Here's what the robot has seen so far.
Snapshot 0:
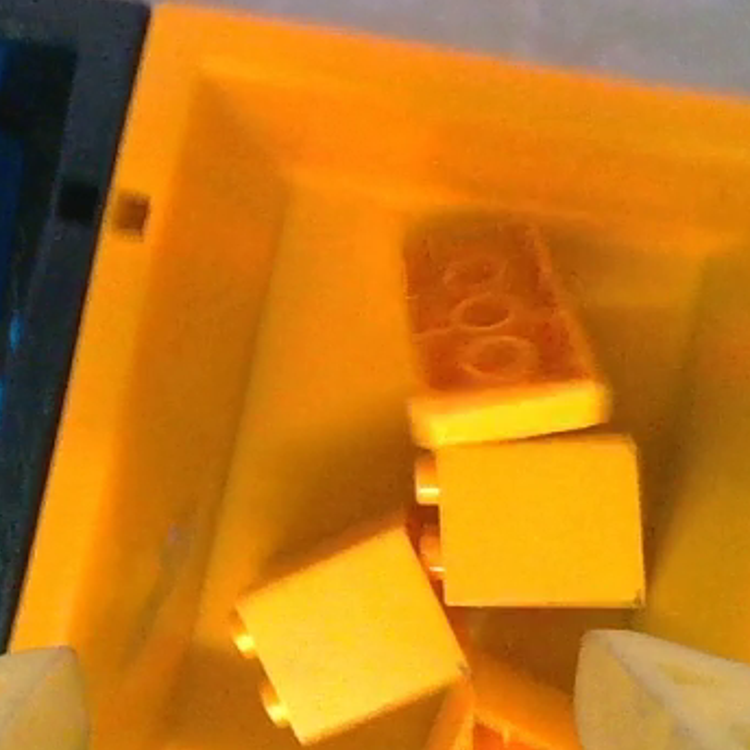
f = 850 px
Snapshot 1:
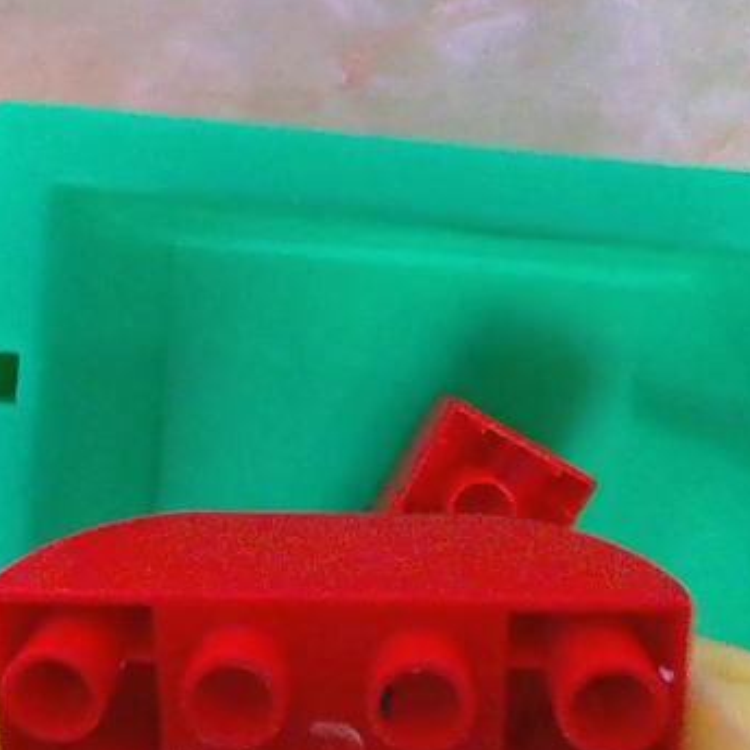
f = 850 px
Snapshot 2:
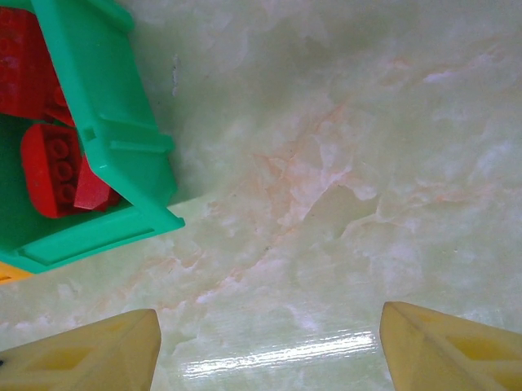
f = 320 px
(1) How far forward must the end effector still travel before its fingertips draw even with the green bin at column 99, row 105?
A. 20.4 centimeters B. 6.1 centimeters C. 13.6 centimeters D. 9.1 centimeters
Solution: D
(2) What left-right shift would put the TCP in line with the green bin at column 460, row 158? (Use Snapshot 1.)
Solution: 1.7 centimeters right.
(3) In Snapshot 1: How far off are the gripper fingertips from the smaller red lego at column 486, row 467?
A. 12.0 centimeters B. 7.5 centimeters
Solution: B
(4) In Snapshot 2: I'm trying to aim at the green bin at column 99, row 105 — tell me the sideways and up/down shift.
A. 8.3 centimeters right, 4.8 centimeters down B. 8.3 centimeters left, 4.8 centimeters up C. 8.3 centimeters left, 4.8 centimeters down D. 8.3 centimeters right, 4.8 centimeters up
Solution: B
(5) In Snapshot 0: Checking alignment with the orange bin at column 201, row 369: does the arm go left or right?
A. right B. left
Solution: B
